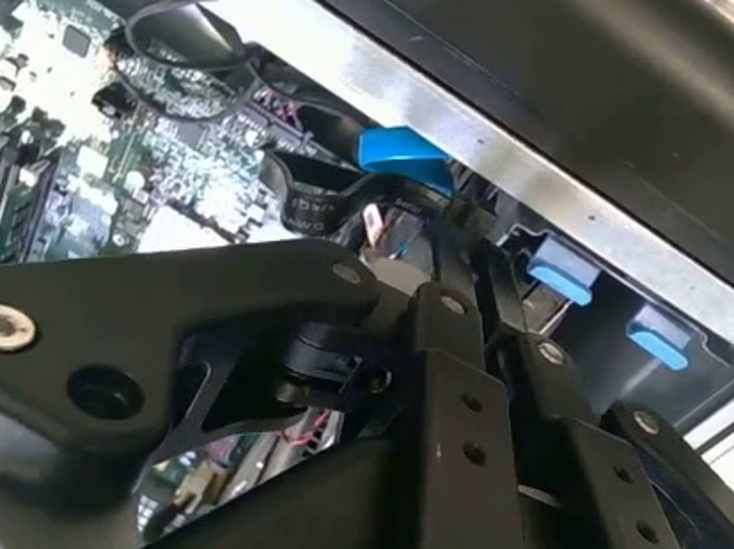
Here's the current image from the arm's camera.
Input: What's the length of the vector from point [142, 39] to point [678, 41]?
A) 0.498 metres
B) 0.123 metres
C) 0.247 metres
Output: C
Input: How much distance separates the camera from point [678, 41]?
A) 0.060 metres
B) 0.550 metres
C) 0.125 metres
D) 0.262 metres
Output: C
Input: Give me the range from the camera to point [596, 186].
A) 0.661 metres
B) 0.303 metres
C) 0.139 metres
D) 0.064 metres
Output: C
Input: What is the depth value of point [605, 523]?
A) 0.467 metres
B) 0.142 metres
C) 0.078 metres
D) 0.257 metres
Output: C
Input: Compute the depth of point [142, 39] in camera coordinates.
A) 0.311 metres
B) 0.183 metres
Output: A
Input: Depth reading at point [476, 372]?
A) 0.097 metres
B) 0.056 metres
Output: A
Input: Estimate depth: point [591, 16].
A) 0.768 metres
B) 0.418 metres
C) 0.124 metres
D) 0.228 metres
Output: C
Input: what's the real distance point [605, 523] to point [234, 0]
A) 0.621 metres
B) 0.199 metres
C) 0.113 metres
D) 0.351 metres
Output: C
